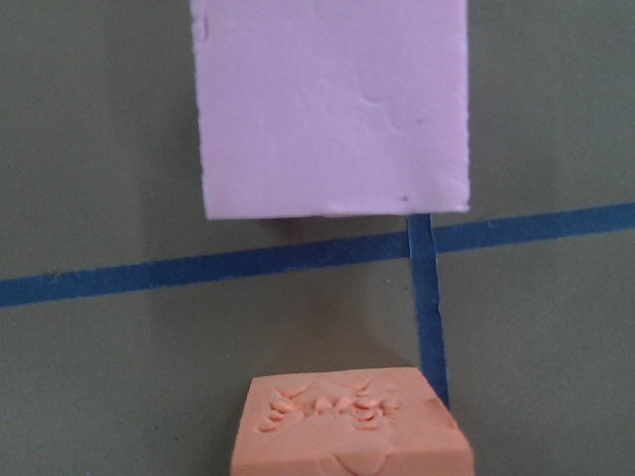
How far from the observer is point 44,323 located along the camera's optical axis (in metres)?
0.17

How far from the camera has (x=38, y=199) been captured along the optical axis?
16.1 cm

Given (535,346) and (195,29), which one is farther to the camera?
(535,346)

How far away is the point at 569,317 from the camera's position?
17.6 cm

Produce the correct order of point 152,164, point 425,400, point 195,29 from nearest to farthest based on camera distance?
point 195,29
point 425,400
point 152,164

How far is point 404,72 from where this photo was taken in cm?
10.6

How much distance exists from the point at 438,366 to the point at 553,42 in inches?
4.96

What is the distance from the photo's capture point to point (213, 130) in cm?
10.5

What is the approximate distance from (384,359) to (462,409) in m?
0.04

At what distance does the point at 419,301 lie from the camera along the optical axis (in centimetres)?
17.2

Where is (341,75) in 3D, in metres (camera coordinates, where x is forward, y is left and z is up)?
(0.105, -0.006, 0.038)

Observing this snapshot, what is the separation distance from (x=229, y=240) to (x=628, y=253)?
15.0 centimetres

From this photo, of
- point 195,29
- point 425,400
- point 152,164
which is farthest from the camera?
point 152,164

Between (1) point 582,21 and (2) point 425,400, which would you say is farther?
(1) point 582,21

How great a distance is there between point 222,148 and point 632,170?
6.08 inches

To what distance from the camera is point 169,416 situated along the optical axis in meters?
0.17

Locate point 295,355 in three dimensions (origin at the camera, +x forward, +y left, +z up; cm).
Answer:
(17.1, 0.8, -4.3)

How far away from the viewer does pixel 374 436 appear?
122 millimetres

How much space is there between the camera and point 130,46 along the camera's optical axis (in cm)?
15.7

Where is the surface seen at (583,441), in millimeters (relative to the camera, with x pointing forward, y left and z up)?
(181, -105, -80)

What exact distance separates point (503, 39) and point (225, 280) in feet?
0.43

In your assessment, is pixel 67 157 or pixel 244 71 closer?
pixel 244 71

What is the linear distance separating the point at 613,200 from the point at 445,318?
77mm
